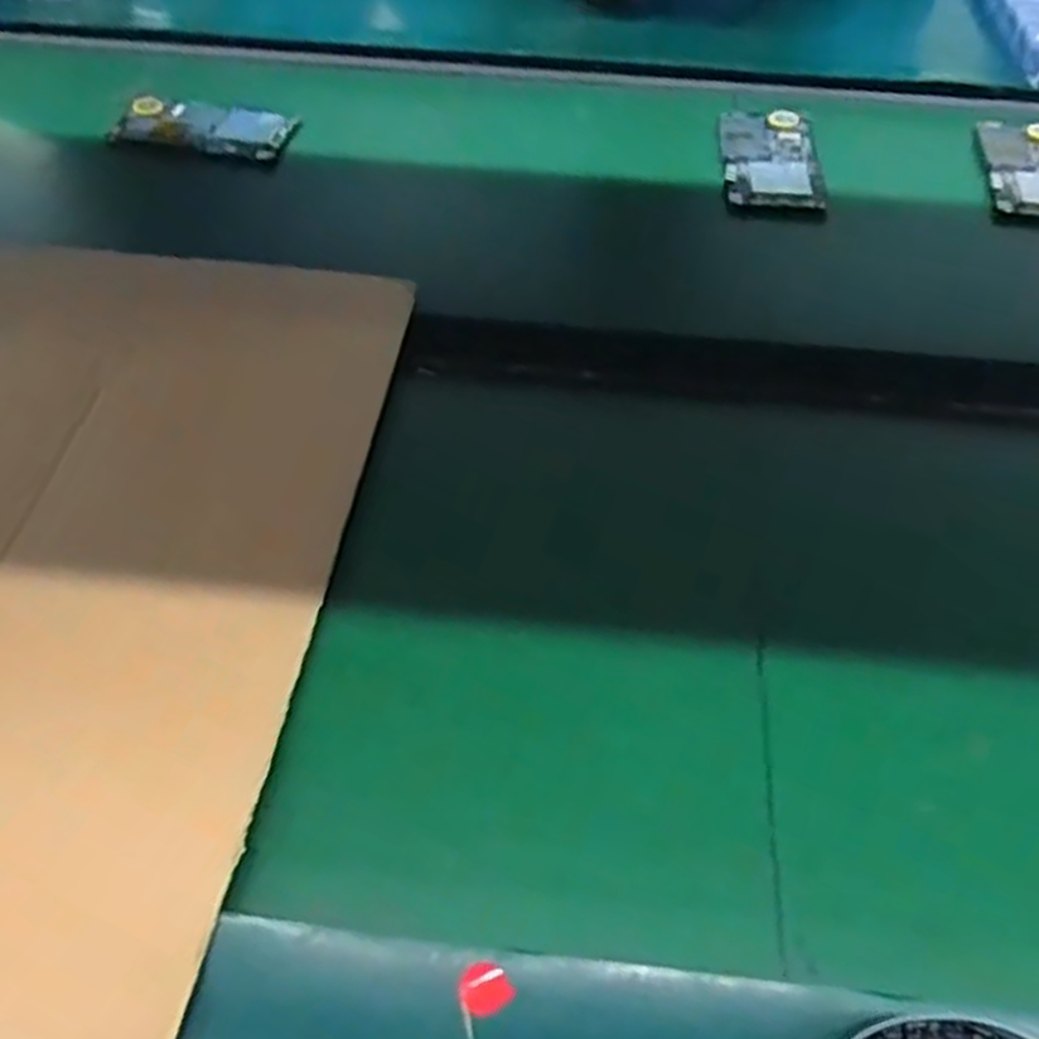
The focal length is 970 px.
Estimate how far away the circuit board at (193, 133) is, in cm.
67.0
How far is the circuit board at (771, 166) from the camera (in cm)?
67.1
